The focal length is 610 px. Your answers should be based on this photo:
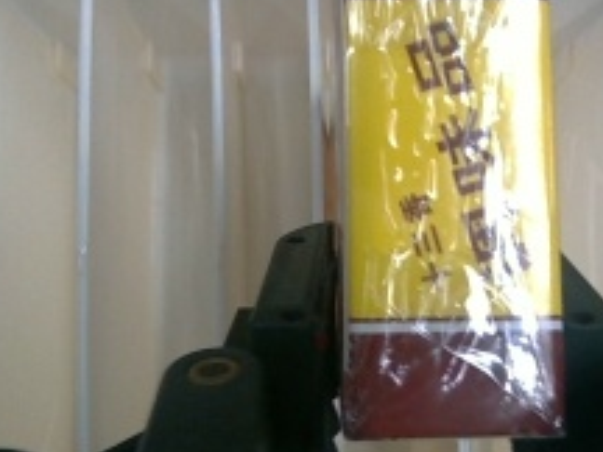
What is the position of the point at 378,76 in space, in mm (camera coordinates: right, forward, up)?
(9, 71, 17)

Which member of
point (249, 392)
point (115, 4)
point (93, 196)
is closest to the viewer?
point (249, 392)

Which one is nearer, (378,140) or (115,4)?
(378,140)

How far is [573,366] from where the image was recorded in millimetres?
74

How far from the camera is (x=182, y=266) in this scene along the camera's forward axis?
18.6 cm

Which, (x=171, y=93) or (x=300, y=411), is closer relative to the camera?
(x=300, y=411)

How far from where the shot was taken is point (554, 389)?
0.070 metres

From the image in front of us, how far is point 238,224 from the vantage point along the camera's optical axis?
187 mm

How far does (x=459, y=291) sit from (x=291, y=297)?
0.087ft

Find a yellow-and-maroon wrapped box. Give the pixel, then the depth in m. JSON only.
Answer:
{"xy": [450, 185], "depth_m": 0.072}

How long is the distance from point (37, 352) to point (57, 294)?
0.018 m

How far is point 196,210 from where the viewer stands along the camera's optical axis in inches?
7.39

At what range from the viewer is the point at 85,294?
7.03 inches

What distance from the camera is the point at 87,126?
0.176 meters

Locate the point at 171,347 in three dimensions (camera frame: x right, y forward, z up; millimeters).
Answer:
(-38, 183, -36)

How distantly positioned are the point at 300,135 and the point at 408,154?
0.395 ft

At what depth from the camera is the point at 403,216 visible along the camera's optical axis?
0.073 metres
